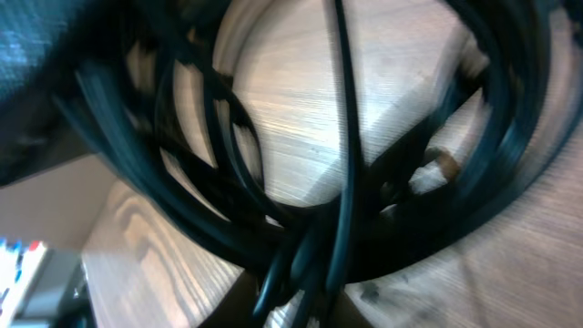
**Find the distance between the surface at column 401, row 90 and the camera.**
The camera is 10.1in from the surface at column 401, row 90.

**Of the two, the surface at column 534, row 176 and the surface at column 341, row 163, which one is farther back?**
The surface at column 341, row 163, by depth.

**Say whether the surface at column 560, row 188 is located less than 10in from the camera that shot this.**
Yes.

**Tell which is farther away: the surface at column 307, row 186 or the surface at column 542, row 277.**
The surface at column 307, row 186, it's more distant.

